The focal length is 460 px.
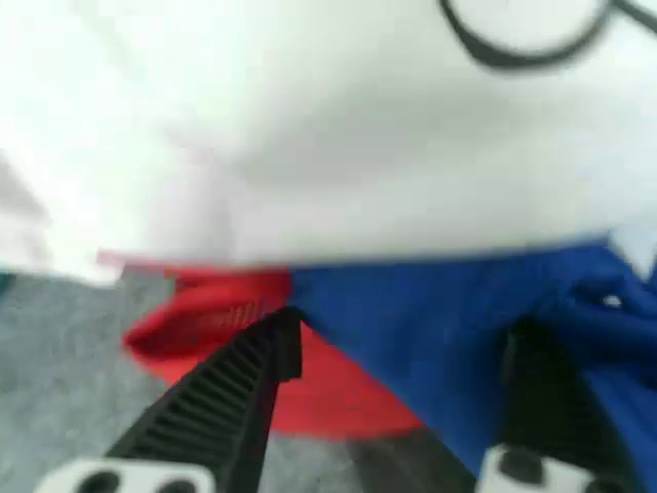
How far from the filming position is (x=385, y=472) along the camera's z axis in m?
0.167

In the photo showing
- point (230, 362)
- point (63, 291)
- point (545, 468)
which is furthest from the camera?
point (63, 291)

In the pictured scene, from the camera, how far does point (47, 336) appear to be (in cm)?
16.0

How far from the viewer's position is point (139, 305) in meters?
0.158

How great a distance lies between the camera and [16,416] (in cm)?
16.7

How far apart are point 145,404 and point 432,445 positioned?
0.103 metres

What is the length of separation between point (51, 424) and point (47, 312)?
43 millimetres

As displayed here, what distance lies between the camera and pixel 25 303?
0.158 m

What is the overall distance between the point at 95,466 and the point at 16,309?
4.31 inches

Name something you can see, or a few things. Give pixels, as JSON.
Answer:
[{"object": "white shirt", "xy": [339, 134]}]

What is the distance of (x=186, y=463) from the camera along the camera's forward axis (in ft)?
0.263

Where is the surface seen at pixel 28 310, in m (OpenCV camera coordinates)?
(-0.102, 0.022, 0.158)

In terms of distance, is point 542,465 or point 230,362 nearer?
point 542,465

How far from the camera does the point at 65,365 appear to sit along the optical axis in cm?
16.2

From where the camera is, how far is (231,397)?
95 mm

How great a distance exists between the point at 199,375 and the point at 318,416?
0.197ft

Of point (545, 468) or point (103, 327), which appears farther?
point (103, 327)

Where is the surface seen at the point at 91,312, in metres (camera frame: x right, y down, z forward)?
(-0.080, 0.022, 0.158)
